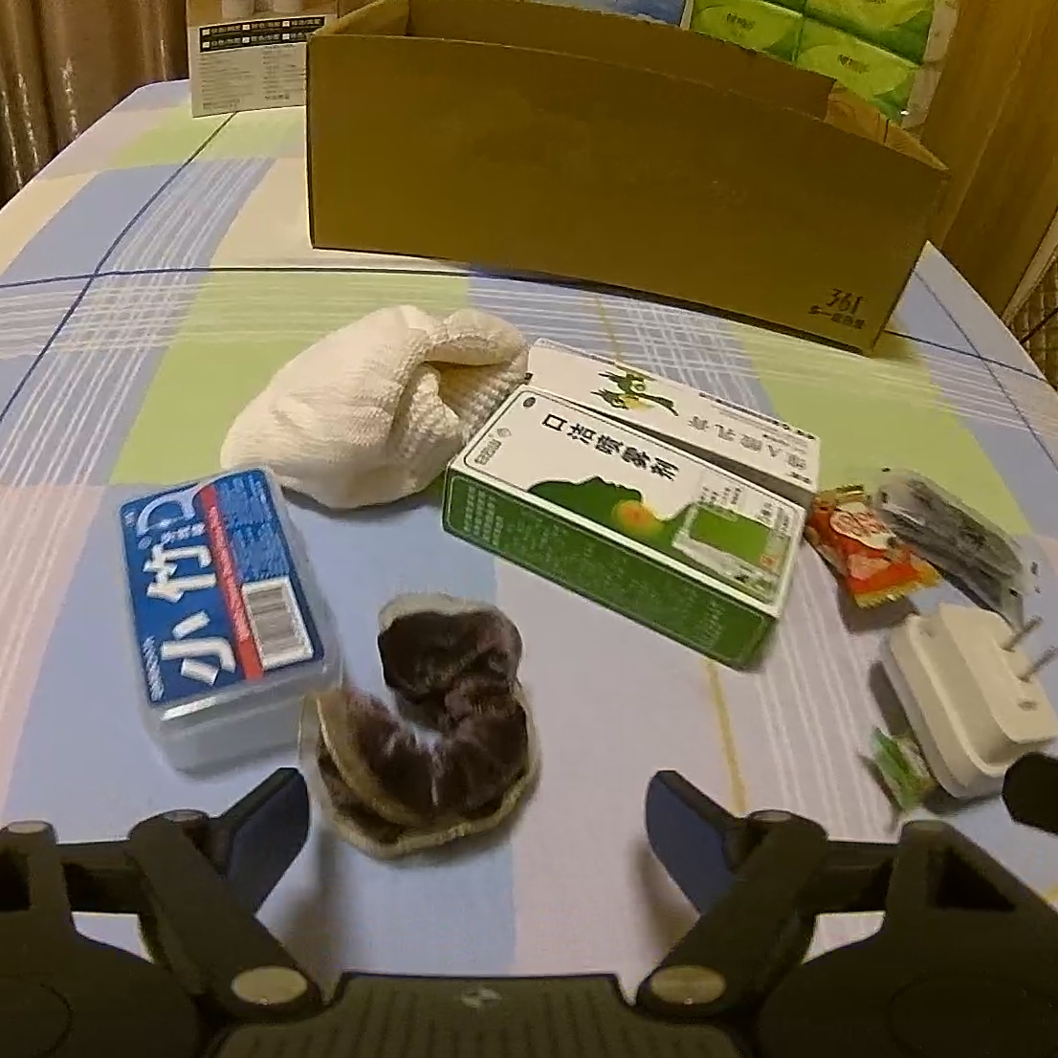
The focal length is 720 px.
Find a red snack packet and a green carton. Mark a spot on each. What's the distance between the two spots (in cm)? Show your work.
Red snack packet: pixel (878, 567), depth ≈ 23.3 cm
Green carton: pixel (618, 516), depth ≈ 21.7 cm
Gap in the image plane ≈ 10.4 cm
Depth gap = 23.3 - 21.7 = 1.6 cm
Total distance = sqrt(gap in the image plane^2 + depth gap^2) = sqrt(10.4^2 + 1.6^2) = 10.5 cm
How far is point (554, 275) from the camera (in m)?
0.361
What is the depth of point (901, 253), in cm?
30.2
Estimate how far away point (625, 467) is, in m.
0.231
